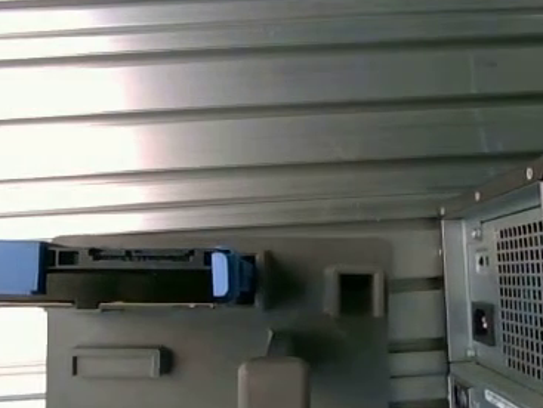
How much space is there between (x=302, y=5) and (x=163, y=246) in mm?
184

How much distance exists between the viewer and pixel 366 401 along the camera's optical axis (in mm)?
362

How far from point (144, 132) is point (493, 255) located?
233mm

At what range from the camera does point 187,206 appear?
387mm

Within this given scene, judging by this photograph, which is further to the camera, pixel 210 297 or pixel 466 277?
pixel 466 277

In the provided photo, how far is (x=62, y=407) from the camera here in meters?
0.37

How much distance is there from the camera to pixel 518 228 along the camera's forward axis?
278 mm

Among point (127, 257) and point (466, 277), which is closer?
point (127, 257)

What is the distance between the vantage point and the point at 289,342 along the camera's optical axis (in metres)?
0.36

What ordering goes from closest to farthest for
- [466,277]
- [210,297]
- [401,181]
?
[210,297] < [466,277] < [401,181]

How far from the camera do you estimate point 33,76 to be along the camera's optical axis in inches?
15.87

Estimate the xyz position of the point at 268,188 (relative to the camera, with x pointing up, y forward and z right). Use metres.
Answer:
(0.010, 0.387, -0.001)

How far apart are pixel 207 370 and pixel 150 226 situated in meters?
0.10

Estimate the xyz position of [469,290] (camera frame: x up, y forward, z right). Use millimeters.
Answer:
(-54, 353, 123)

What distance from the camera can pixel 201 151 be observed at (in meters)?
0.39

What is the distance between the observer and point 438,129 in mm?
387

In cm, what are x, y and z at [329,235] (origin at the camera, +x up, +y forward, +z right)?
(-2.1, 38.1, 3.8)

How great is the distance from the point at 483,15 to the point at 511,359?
0.23m

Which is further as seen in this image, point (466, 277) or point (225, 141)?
point (225, 141)

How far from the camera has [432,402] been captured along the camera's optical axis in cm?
36.4

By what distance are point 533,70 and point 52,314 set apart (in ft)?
1.16

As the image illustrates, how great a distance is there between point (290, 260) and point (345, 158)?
7.6cm

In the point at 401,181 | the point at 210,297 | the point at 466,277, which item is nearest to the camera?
the point at 210,297
